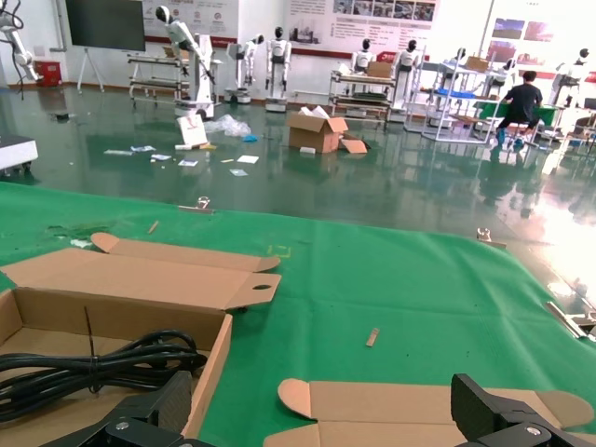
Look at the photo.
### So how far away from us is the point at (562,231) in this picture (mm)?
Looks like 2918 millimeters.

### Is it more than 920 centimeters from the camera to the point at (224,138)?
No

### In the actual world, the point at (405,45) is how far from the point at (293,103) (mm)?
Straight line: 2079 millimeters.

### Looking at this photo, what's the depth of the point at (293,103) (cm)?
About 655.1 centimeters from the camera.

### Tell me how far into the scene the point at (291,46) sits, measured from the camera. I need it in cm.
Roughly 623.4 centimeters from the viewpoint.

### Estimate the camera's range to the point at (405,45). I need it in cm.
586.5 centimeters or so.

